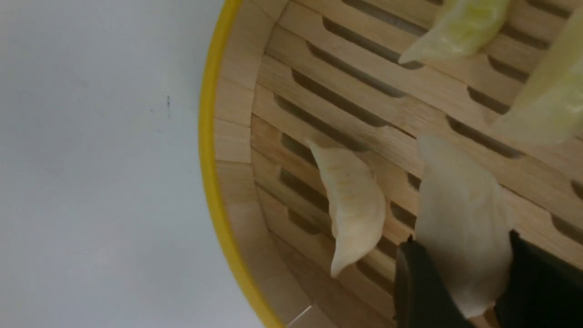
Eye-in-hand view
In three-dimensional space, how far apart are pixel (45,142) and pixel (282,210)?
0.184 m
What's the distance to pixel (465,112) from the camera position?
0.168 m
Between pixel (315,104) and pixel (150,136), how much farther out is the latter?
0.050 m
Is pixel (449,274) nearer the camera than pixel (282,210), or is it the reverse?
pixel (449,274)
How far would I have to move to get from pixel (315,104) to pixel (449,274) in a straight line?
0.104 m
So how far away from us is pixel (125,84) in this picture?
0.255 m
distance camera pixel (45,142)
0.279 m
